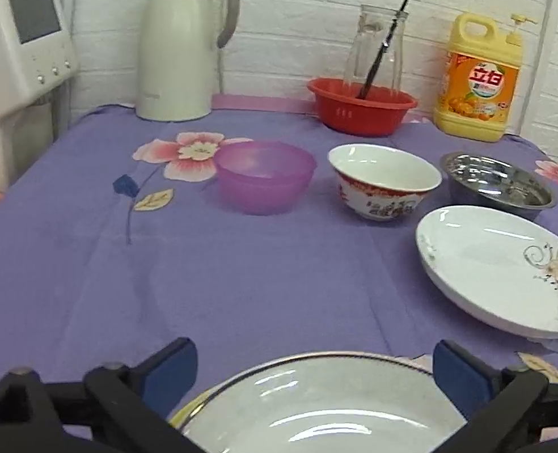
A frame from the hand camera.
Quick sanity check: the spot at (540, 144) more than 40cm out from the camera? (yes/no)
Yes.
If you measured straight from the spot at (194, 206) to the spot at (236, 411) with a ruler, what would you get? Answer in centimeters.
24.5cm.
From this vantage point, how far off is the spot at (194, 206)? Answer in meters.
0.399m.
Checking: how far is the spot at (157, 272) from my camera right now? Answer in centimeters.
30.8cm.
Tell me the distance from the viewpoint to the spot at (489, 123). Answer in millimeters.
696mm.
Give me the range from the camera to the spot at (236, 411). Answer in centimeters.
18.7cm.
